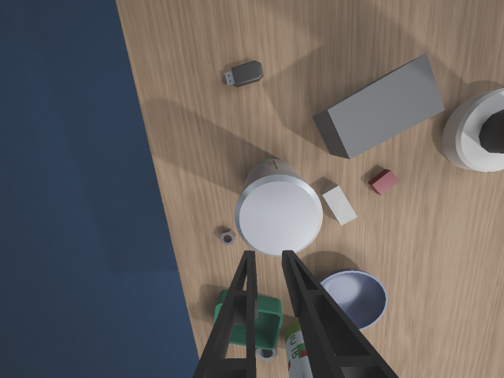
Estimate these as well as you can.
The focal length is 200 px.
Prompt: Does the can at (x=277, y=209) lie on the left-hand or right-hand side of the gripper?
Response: right

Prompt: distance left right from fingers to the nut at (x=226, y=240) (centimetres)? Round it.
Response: 4 centimetres left

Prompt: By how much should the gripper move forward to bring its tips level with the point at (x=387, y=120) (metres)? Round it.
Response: 0.11 metres

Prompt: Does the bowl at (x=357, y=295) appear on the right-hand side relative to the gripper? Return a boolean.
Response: true

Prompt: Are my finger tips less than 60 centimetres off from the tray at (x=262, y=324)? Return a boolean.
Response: true

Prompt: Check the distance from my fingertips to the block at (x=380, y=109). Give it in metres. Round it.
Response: 0.17 metres

